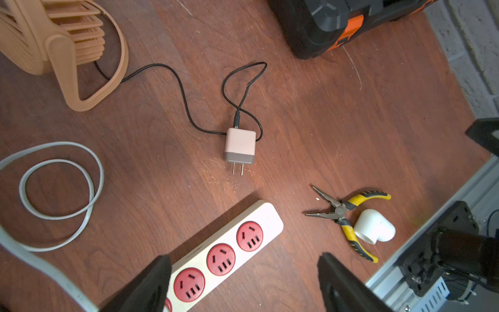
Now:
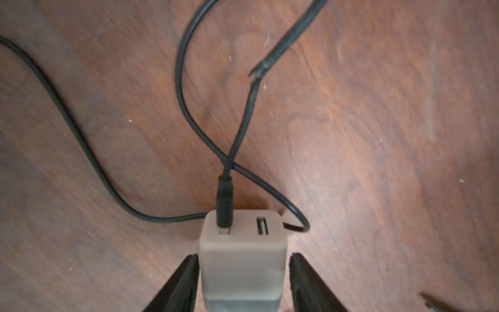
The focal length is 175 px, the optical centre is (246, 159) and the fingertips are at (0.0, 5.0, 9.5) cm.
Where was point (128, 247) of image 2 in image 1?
[189, 147]
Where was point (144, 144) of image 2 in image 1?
[206, 106]
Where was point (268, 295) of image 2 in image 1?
[249, 152]
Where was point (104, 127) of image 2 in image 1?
[193, 98]
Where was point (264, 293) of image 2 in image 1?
[248, 151]
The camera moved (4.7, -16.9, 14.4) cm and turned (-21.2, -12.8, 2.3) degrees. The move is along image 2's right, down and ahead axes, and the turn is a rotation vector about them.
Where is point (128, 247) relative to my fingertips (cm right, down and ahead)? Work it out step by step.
Match in image 1: (189, 147)
Lens distortion: small
Corrected for the turn = (189, 147) rotated by (21.2, 12.8, -2.3) degrees = (225, 81)
Disparity in y = 81 - 247 = -166 px
Pixels from centre = 81 - 159 = -78 px
Depth = (focal length × move down - pixels from centre × move ahead) / disparity = (175 × (-16.9) - (-78) × 14.4) / (-166) = (-2957.5 - (-1123.2)) / (-166) = -1834.3 / (-166) = 11.0 cm
Right of the camera ≈ -7.4 cm
Down from the camera ≈ 5.2 cm
From the fingertips = (right, down, depth) - fingertips = (-7.4, 5.2, 11.0) - (0.0, 5.0, 9.5) = (-7.4, 0.2, 1.5) cm
Is that point where the fingertips would close? no
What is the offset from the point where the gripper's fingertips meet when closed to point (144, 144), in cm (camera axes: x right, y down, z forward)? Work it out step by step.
Match in image 1: (206, 106)
Lens distortion: small, but non-square pixels can throw off triangulation
Estimated depth ≈ 9.7 cm
Right of the camera = (x - centre x) × depth / focal length = (144 - 246) × 9.7 / 175 = -5.7 cm
Down from the camera = (y - centre y) × depth / focal length = (144 - 159) × 9.7 / 175 = -0.8 cm
From the fingertips = (right, down, depth) - fingertips = (-5.7, -0.8, 9.7) - (0.0, 5.0, 9.5) = (-5.7, -5.8, 0.2) cm
Is that point where the fingertips would close? no
